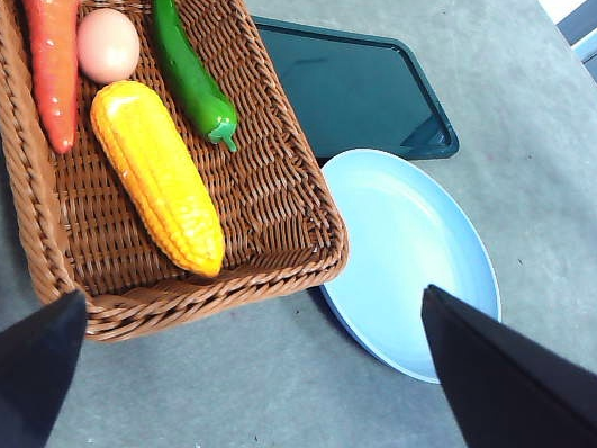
- Would you need to add to the carrot's x-coordinate to reach the centre's x?
= yes
- To push the carrot toward the gripper, which side of it should your hand go on, left or right, as seen from the camera?
= left
- A vertical line starts at the photo's centre and slides sideways. To cross the corn before reaching a side edge, which way should it slide, left or right?
= left
- Suppose the green pepper located at (188, 71) and a cup placed at the exact middle of the image trade positions. Which way does the green pepper located at (188, 71) travel, right or left?
= right
- Suppose the corn gets nudged to the right in the picture; would it end up more centred?
= yes
